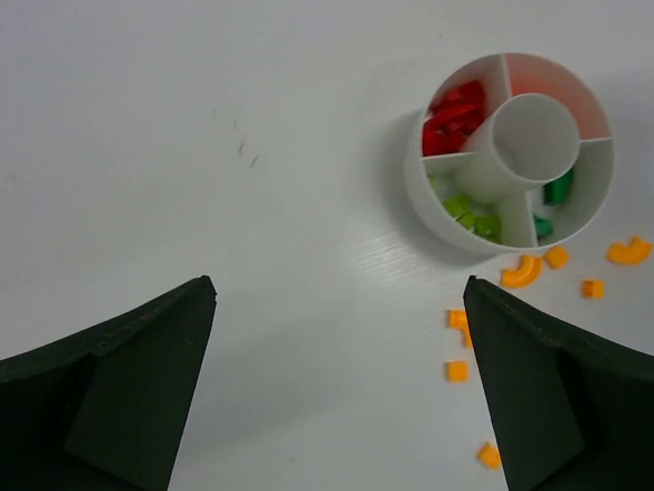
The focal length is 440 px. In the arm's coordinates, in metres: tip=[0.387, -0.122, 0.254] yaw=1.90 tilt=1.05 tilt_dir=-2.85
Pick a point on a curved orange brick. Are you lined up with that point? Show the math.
Curved orange brick: pixel (521, 271)
Where the gripper would land if lowered vertically: (332, 301)
Offset right in the image ≈ 0.171 m
Offset up in the image ≈ 0.025 m
Image right, in the arm's axes = (cos(yaw), sin(yaw)) = (cos(1.90), sin(1.90)) = (-0.323, 0.946)
Image up, in the arm's axes = (-sin(yaw), cos(yaw)) = (-0.946, -0.323)
Move = offset right * image right + offset up * image up = 0.171 * (-0.323, 0.946) + 0.025 * (-0.946, -0.323) = (-0.079, 0.154) m
New position = tip + move = (0.387, -0.122) + (-0.079, 0.154) = (0.308, 0.032) m
Distance to move = sqrt((-0.079)^2 + 0.154^2) = 0.173 m
Lined up (within 0.02 m)? 0.173 >= 0.02, so no
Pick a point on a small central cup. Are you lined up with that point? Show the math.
Small central cup: pixel (536, 133)
Where the gripper would land if lowered vertically: (332, 301)
Offset right in the image ≈ 0.152 m
Offset up in the image ≈ 0.119 m
Image right, in the arm's axes = (cos(yaw), sin(yaw)) = (cos(1.90), sin(1.90)) = (-0.323, 0.946)
Image up, in the arm's axes = (-sin(yaw), cos(yaw)) = (-0.946, -0.323)
Move = offset right * image right + offset up * image up = 0.152 * (-0.323, 0.946) + 0.119 * (-0.946, -0.323) = (-0.162, 0.105) m
New position = tip + move = (0.387, -0.122) + (-0.162, 0.105) = (0.225, -0.017) m
Distance to move = sqrt((-0.162)^2 + 0.105^2) = 0.193 m
Lined up (within 0.02 m)? 0.193 >= 0.02, so no
